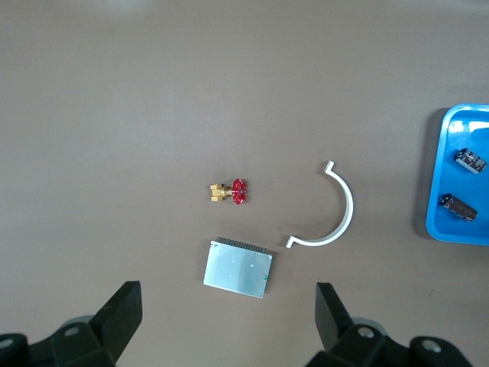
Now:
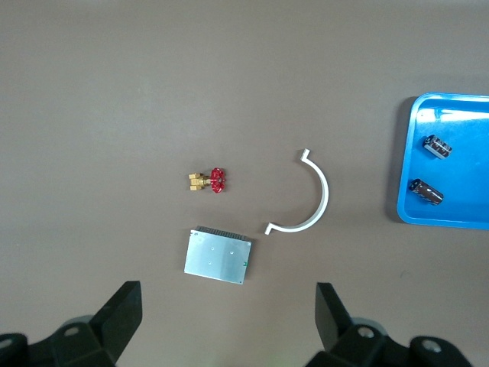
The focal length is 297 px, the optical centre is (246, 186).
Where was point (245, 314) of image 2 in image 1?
[264, 329]
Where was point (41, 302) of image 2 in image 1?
[62, 308]
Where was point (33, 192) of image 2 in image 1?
[57, 199]
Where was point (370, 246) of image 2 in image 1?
[397, 263]
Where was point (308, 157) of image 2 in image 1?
[332, 170]
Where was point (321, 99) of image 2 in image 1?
[346, 109]
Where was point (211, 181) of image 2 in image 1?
[232, 192]
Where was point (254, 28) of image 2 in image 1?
[279, 39]
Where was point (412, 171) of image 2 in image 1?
[443, 185]
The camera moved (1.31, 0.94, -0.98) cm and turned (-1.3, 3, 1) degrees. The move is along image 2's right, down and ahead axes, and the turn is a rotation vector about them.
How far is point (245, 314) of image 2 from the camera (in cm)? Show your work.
Match in image 1: (264, 329)
Lens distortion: small
With the camera's turn undone = (264, 329) rotated by (1.3, -3, -1) degrees = (251, 320)
Parallax in x = 251 - 245 = 6 px, too small to triangulate
Depth: about 68.3 cm
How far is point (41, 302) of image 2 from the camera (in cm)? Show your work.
Match in image 1: (62, 308)
Lens distortion: small
With the camera's turn undone = (62, 308) rotated by (1.3, -3, -1) degrees = (44, 308)
Parallax in y = 308 - 302 = 6 px, too small to triangulate
Depth: about 70.2 cm
